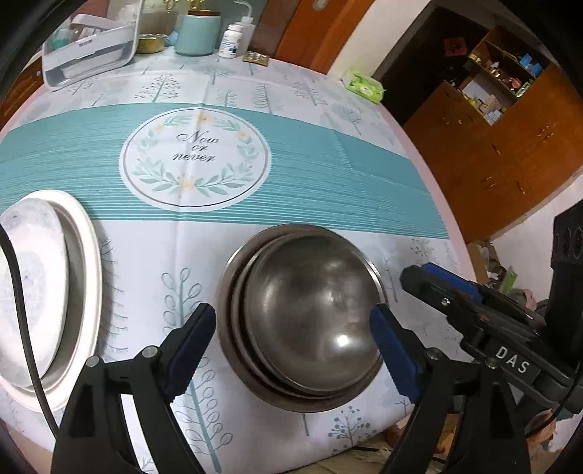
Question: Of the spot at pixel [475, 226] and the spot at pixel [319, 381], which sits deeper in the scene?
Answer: The spot at pixel [475, 226].

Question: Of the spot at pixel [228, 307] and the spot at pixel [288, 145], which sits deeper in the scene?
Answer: The spot at pixel [288, 145].

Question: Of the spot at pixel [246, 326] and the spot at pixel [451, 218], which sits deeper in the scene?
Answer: The spot at pixel [451, 218].

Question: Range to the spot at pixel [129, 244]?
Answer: 17.2 cm.

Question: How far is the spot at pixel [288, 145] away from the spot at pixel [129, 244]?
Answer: 25.6 cm.

